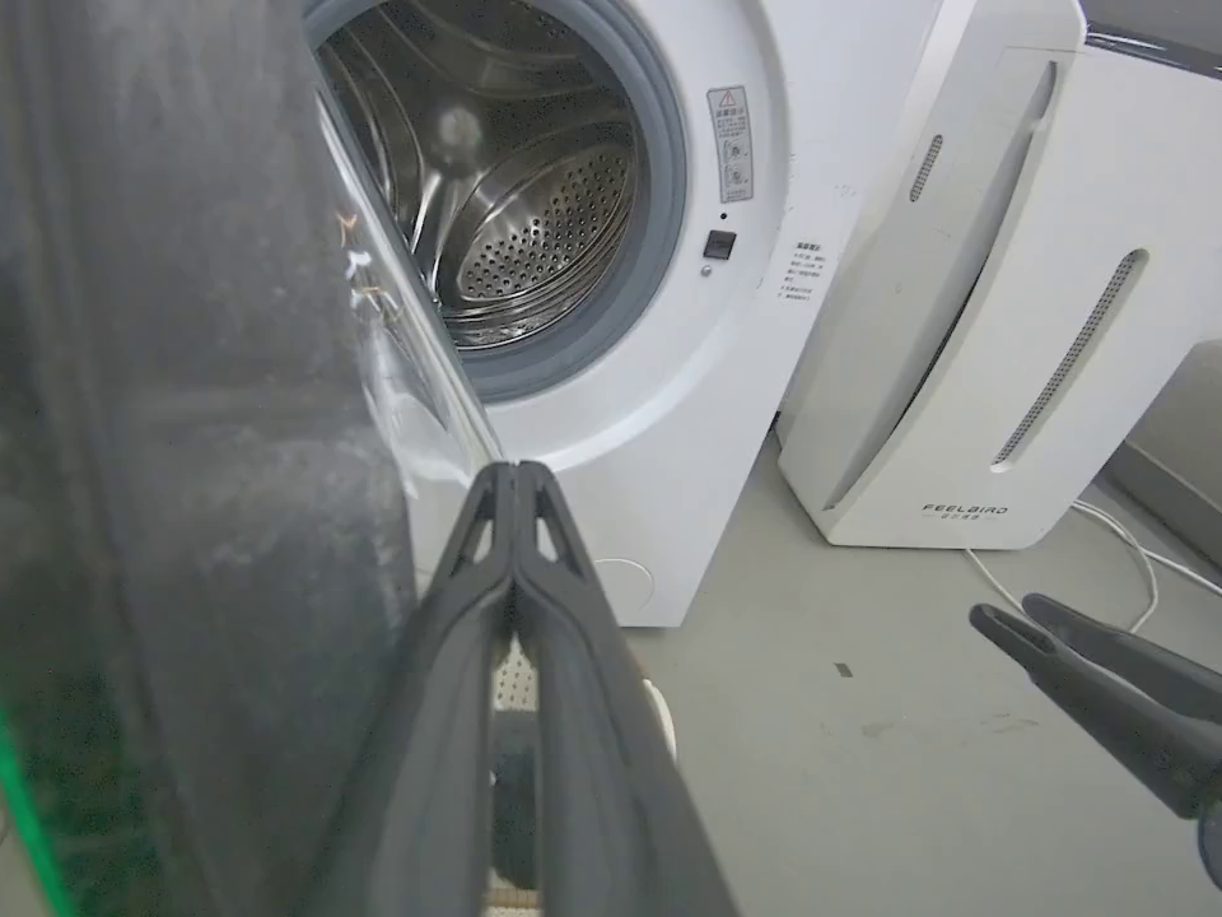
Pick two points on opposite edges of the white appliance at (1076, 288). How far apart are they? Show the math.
Real size ≈ 41.3 cm
Opposite edges: (894, 196), (1190, 346)
Size in the image = √((1190 − 894)² + (346 − 196)²) = 332 px
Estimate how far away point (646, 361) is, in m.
0.539
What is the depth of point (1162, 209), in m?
0.649
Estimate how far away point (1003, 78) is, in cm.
66.3
